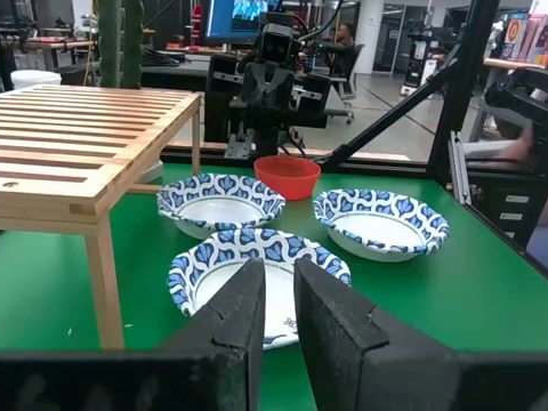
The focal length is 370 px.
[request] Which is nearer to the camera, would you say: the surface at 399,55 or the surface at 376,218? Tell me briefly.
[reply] The surface at 376,218 is in front.
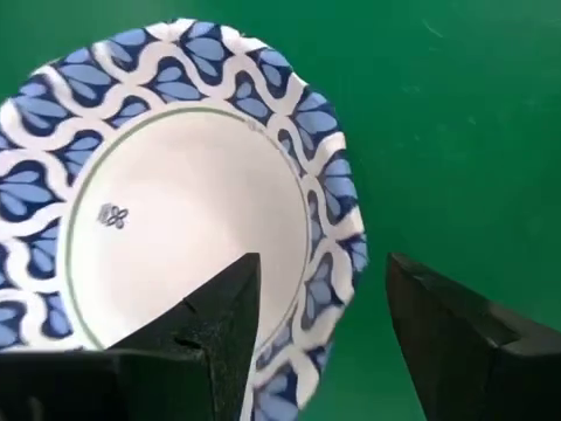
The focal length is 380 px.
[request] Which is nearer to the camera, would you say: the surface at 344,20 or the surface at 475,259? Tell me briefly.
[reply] The surface at 475,259 is in front.
